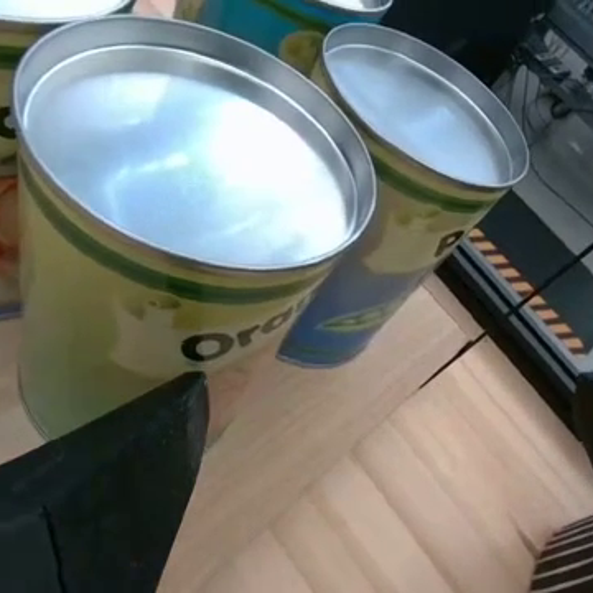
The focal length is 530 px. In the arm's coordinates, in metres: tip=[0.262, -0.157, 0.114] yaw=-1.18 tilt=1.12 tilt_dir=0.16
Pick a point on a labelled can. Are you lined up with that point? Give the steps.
Labelled can: pixel (440, 130)
Going straight down, the gripper lands at: (263, 524)
Error right in the picture ≈ 0.012 m
Error up in the picture ≈ 0.084 m
Picture right, in the arm's axes = (cos(yaw), sin(yaw)) = (cos(-1.18), sin(-1.18)) = (0.381, -0.925)
Picture up, in the arm's axes = (-sin(yaw), cos(yaw)) = (0.925, 0.381)
Move = error right × picture right + error up × picture up = 0.012 × (0.381, -0.925) + 0.084 × (0.925, 0.381) = (0.082, 0.021) m
Target = tip + move = (0.262, -0.157) + (0.082, 0.021) = (0.344, -0.136) m
Distance to move = √(0.082² + 0.021²) = 0.085 m
Lined up (within 0.02 m)? 0.085 ≥ 0.02, so no
